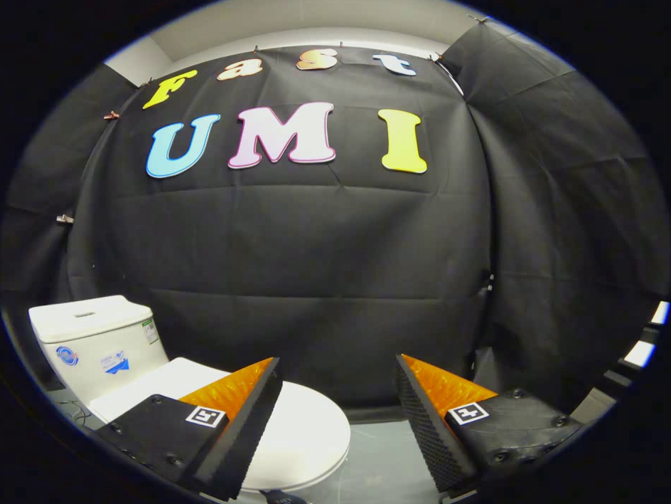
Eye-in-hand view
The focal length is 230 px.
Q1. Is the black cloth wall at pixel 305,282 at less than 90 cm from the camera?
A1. Yes.

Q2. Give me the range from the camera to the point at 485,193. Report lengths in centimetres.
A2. 71.9 cm, roughly.

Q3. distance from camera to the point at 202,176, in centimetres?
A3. Maybe 66.9 cm.

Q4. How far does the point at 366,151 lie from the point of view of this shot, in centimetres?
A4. About 70.4 cm.

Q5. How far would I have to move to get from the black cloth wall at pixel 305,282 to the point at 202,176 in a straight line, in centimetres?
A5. That's roughly 54.7 cm.

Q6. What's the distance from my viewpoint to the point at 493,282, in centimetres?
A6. That's 70.4 cm.

